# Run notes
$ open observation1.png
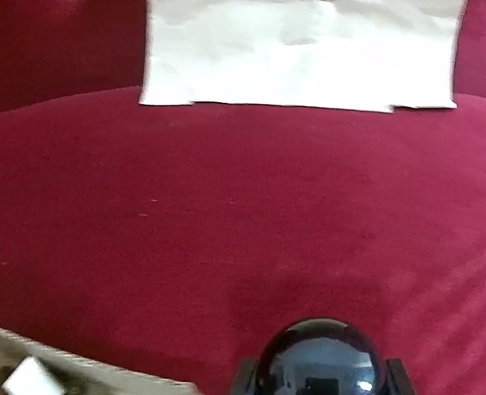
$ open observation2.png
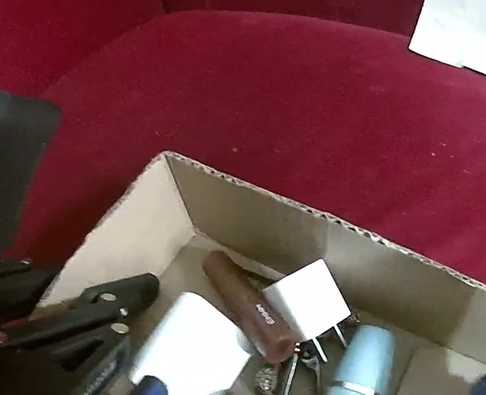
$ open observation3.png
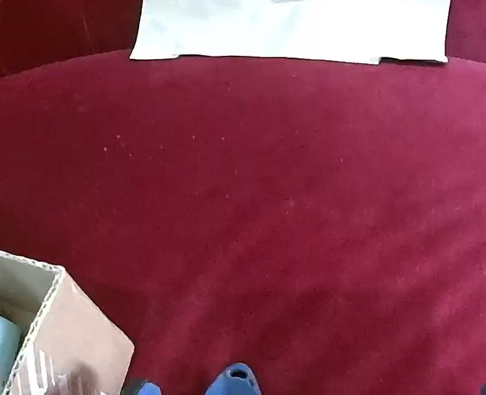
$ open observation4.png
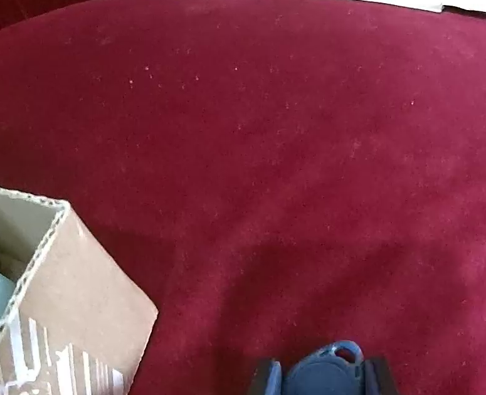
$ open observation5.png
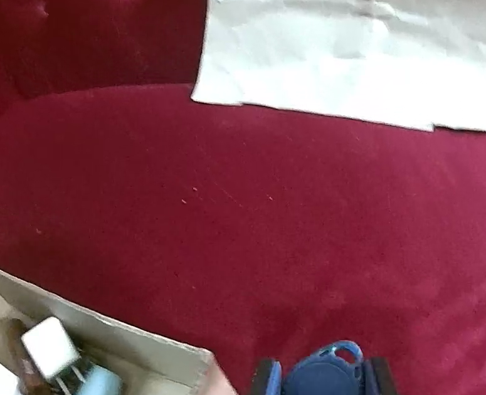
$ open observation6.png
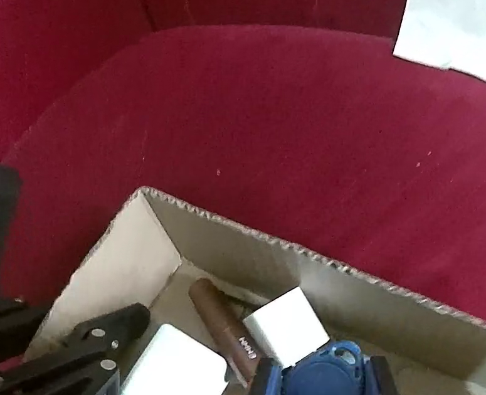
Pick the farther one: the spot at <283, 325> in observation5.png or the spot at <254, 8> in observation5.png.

The spot at <254, 8> in observation5.png.

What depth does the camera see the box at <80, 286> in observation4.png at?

Around 0.098 m.

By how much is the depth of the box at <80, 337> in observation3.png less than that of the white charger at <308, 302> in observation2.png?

0.030 m.

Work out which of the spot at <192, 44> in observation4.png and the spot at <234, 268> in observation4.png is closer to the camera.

The spot at <234, 268> in observation4.png.

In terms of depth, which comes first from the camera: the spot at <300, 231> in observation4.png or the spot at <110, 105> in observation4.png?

The spot at <300, 231> in observation4.png.

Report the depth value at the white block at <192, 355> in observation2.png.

Around 0.163 m.

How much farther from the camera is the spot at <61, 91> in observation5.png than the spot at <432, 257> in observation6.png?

0.336 m.

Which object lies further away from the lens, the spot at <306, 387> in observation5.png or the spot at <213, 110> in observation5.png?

The spot at <213, 110> in observation5.png.

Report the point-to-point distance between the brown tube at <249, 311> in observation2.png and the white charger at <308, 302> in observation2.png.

Around 0.030 m.

